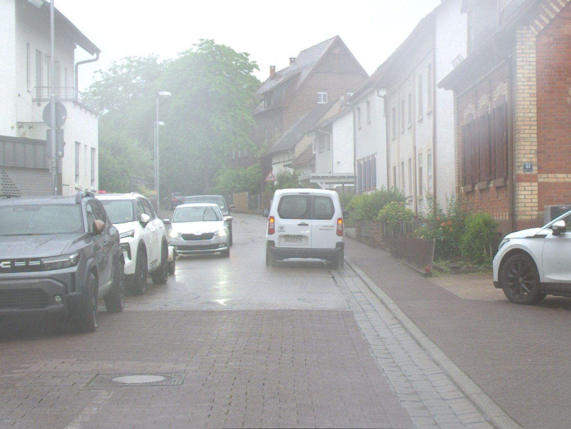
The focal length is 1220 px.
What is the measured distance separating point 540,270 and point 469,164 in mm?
15594

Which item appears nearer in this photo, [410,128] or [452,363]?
[452,363]

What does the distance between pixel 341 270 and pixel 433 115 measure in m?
15.2

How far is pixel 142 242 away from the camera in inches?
764

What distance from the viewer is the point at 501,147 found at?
27118 mm

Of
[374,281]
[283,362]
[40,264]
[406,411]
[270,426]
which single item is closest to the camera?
[270,426]

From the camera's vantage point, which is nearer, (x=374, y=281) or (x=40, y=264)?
(x=40, y=264)

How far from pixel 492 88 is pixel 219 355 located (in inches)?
681

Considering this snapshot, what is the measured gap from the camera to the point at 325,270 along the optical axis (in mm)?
27398

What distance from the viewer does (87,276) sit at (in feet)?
44.7

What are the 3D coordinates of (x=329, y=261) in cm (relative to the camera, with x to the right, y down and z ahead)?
(99, 104, 2743)

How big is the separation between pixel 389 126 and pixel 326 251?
33.5m

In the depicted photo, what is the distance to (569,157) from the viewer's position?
933 inches

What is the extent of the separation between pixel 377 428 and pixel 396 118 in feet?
170

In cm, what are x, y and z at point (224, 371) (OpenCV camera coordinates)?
(-55, 141, 1113)

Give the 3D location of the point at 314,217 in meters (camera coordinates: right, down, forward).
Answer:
(0.64, 0.07, 26.92)

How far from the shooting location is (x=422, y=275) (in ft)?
80.8

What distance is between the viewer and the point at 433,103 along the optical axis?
40182 mm

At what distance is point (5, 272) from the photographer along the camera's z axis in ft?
44.3

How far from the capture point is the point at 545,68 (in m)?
23.7

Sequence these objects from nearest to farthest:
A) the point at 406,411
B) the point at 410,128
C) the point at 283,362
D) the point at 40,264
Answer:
the point at 406,411 < the point at 283,362 < the point at 40,264 < the point at 410,128

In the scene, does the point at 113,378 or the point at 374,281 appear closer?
the point at 113,378

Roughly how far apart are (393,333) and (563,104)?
421 inches
